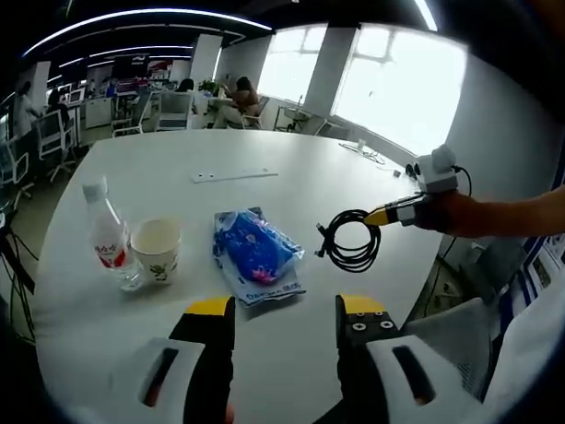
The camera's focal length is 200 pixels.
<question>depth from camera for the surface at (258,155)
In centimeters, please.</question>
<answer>Roughly 78.1 centimeters.</answer>
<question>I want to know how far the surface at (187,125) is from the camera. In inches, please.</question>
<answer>81.9 inches from the camera.</answer>
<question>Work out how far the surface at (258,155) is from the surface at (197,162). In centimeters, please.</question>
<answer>Looks like 27.0 centimeters.</answer>
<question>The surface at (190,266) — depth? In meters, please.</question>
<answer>That's 0.288 meters.</answer>
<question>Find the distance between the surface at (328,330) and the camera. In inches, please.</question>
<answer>The surface at (328,330) sits about 9.9 inches away.</answer>
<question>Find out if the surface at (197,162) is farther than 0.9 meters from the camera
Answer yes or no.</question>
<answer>No.</answer>
